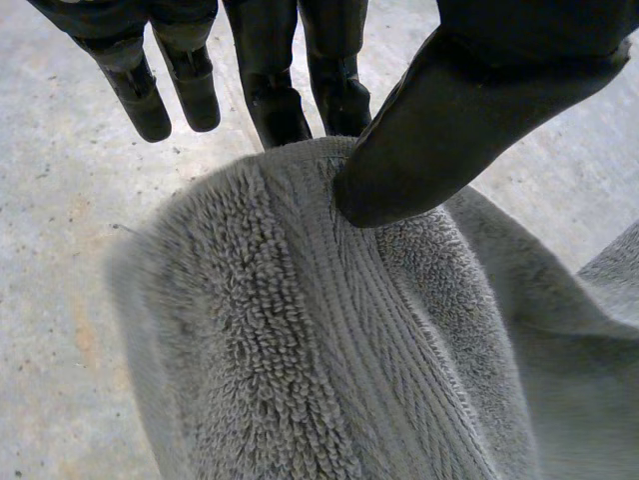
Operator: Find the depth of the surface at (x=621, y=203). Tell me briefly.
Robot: 87.0 centimetres, roughly.
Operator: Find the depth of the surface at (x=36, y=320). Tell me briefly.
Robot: 50.8 centimetres, roughly.
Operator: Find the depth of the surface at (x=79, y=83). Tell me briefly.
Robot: 66.6 centimetres, roughly.
